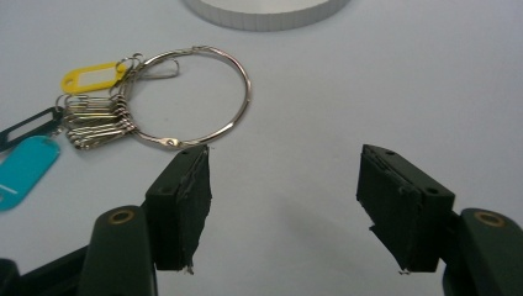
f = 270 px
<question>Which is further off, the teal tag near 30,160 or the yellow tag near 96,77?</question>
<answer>the yellow tag</answer>
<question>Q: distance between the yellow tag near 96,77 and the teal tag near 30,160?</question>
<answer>about 0.071 metres</answer>
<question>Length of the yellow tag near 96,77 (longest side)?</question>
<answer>about 0.048 metres</answer>
